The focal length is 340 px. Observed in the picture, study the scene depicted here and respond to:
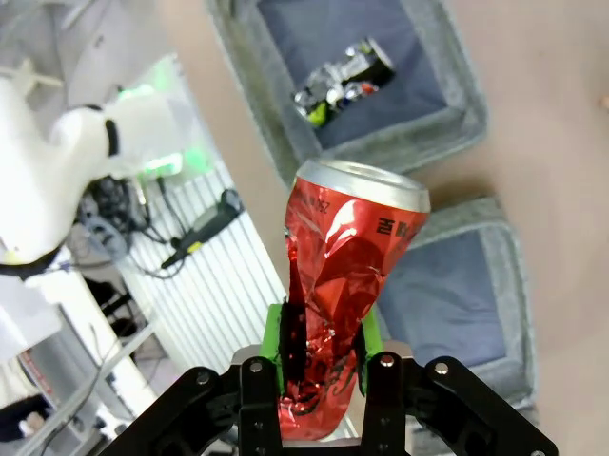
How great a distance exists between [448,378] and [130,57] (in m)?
1.80

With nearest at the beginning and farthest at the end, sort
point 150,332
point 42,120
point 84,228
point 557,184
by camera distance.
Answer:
point 557,184 → point 84,228 → point 150,332 → point 42,120

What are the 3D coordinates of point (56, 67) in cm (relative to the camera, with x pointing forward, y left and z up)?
(155.0, 147.3, 101.1)

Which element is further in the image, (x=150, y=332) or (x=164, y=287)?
(x=150, y=332)

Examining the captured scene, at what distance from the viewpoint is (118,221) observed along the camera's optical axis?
0.74m

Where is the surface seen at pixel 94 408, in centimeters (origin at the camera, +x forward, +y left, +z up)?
(90.5, 67.8, -56.5)

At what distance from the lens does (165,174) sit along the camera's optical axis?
2.081 feet

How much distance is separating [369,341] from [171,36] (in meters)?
0.49

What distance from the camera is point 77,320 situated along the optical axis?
2.549 ft

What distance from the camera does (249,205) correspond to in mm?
475

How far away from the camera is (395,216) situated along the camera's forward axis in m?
0.10

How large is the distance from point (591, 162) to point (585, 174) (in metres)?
0.02

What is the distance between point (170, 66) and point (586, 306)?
80.2 centimetres

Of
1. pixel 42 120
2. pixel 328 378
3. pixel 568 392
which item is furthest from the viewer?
pixel 42 120

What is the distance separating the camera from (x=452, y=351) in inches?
17.68

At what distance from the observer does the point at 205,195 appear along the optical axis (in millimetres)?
647

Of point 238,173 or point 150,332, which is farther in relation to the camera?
point 150,332

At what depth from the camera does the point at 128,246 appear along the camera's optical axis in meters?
0.77

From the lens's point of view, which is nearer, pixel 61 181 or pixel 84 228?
pixel 61 181

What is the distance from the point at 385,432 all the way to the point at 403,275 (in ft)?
1.22

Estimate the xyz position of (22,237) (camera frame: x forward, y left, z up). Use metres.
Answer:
(0.310, 0.321, -0.002)

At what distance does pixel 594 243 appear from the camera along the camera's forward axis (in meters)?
0.34

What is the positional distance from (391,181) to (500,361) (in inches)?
18.14
